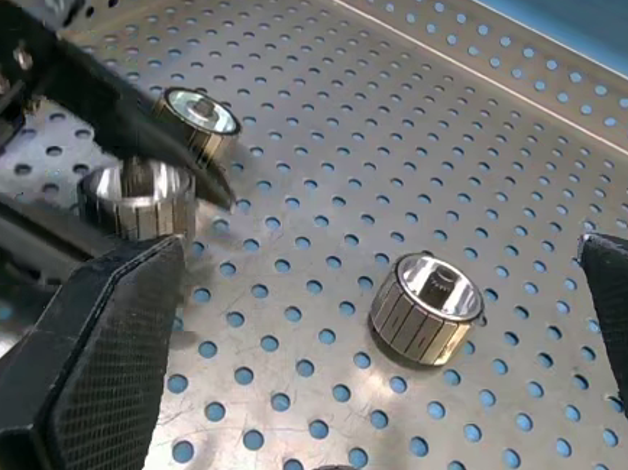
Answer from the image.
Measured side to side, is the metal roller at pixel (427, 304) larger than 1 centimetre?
yep
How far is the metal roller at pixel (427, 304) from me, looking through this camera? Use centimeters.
roughly 19.4 centimetres
